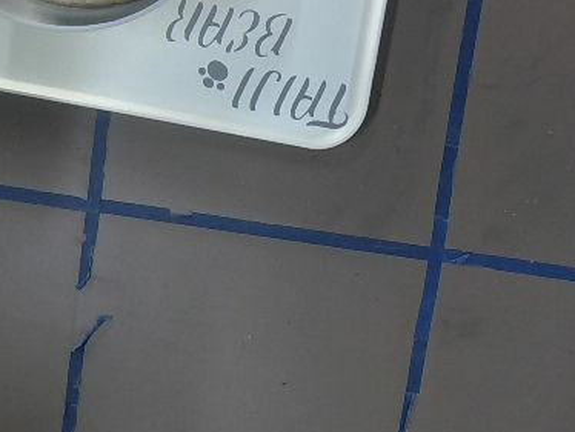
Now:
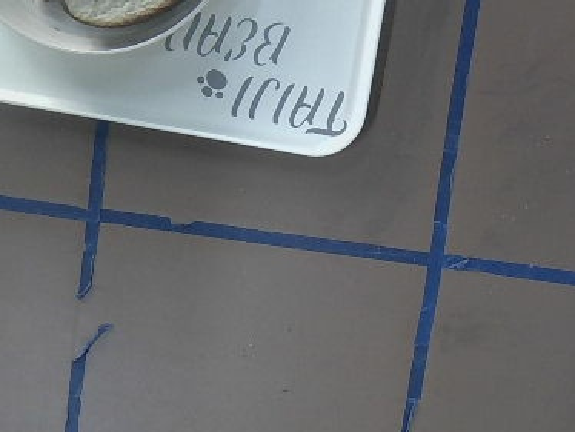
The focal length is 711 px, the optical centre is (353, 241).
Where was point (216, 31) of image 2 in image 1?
[217, 22]
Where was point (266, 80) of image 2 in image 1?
[268, 72]
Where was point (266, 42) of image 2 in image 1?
[268, 33]
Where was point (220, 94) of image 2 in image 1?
[221, 85]
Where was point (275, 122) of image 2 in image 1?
[277, 114]
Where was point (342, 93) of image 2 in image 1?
[343, 85]
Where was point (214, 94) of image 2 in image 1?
[215, 85]
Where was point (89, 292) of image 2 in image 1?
[88, 283]
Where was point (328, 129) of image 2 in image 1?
[329, 122]
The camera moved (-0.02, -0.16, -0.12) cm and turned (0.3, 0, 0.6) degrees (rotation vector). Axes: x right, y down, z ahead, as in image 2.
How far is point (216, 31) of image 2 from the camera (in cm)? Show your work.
Same point in image 1: (217, 22)
Lens distortion: small
Without the rotation = (217, 22) rotated by (-0.3, 0, -0.6) degrees = (215, 28)
Parallax in y = 28 - 31 = -3 px, too small to triangulate
Depth by eye ~ 49.3 cm
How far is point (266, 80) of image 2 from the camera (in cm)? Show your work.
Same point in image 1: (268, 72)
Lens distortion: small
Without the rotation = (268, 72) rotated by (-0.3, 0, -0.6) degrees = (266, 77)
Parallax in y = 77 - 80 = -3 px, too small to triangulate
Depth by eye ~ 49.3 cm
